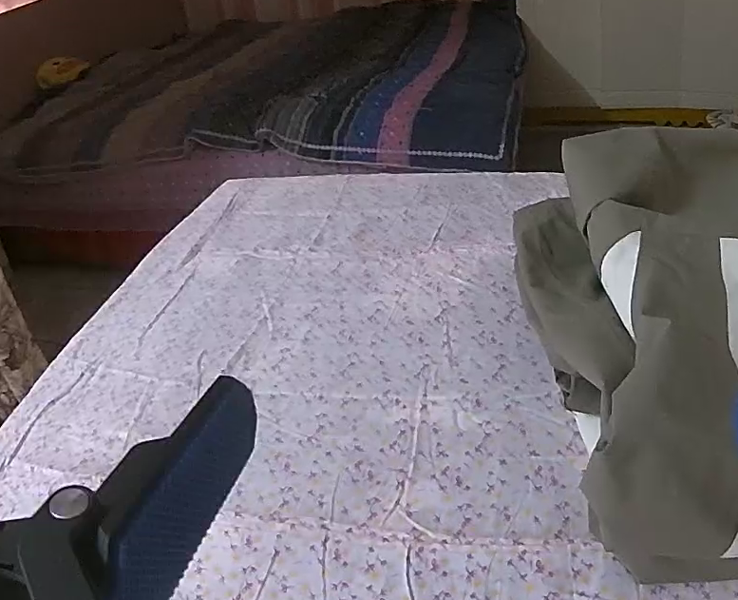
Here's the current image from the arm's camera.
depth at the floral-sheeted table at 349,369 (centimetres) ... 43.1
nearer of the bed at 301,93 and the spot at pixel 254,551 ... spot at pixel 254,551
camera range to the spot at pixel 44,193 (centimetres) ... 188.0
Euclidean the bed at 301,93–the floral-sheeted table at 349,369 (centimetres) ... 144.5
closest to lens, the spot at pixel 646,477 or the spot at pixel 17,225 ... spot at pixel 646,477
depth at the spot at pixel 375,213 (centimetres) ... 61.5
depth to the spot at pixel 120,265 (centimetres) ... 197.2
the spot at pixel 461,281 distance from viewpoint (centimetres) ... 49.7
